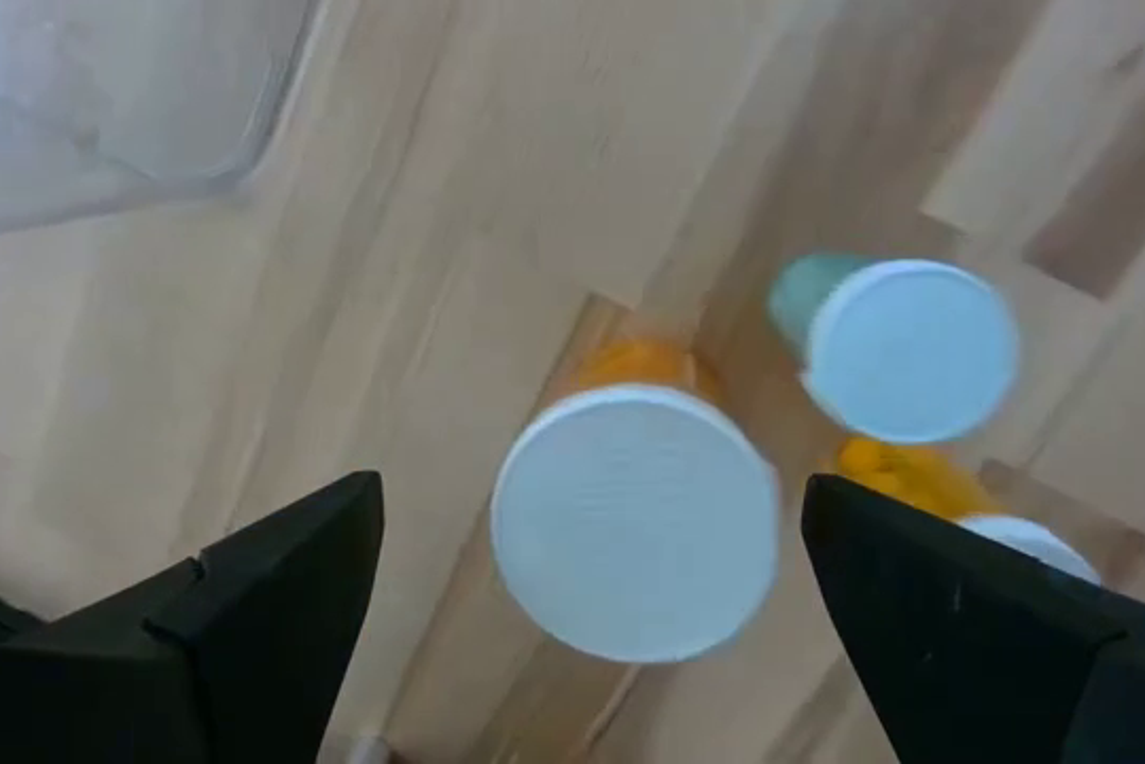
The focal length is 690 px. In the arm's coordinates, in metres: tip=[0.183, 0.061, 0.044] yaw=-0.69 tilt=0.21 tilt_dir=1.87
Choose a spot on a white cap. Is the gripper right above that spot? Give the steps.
White cap: at (637, 499)
Spot straight below the gripper: (621, 453)
Offset right in the image ≈ 0.004 m
Offset up in the image ≈ -0.010 m
Image right, in the arm's axes = (cos(yaw), sin(yaw)) = (cos(-0.69), sin(-0.69)) = (0.771, -0.637)
Image up, in the arm's axes = (-sin(yaw), cos(yaw)) = (0.637, 0.771)
Move = offset right * image right + offset up * image up = 0.004 * (0.771, -0.637) + (-0.010) * (0.637, 0.771) = (-0.003, -0.010) m
Target = tip + move = (0.183, 0.061) + (-0.003, -0.010) = (0.180, 0.051) m
Distance to move = sqrt((-0.003)^2 + (-0.010)^2) = 0.010 m
Lined up (within 0.02 m)? 0.010 < 0.02, so yes
